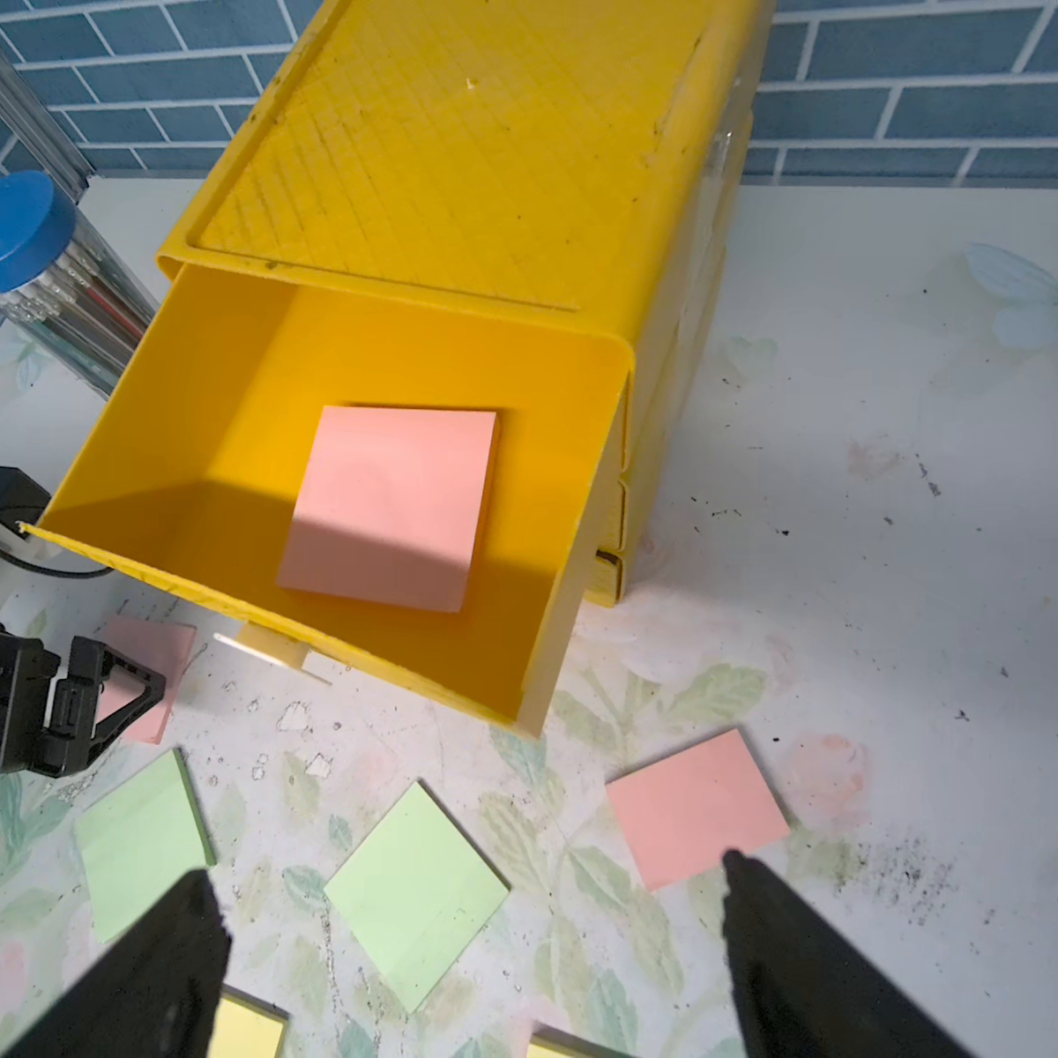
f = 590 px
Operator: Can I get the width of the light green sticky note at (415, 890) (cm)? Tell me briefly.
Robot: Around 7.7 cm across.
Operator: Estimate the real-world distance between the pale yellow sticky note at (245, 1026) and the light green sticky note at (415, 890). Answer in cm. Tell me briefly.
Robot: About 11.4 cm apart.
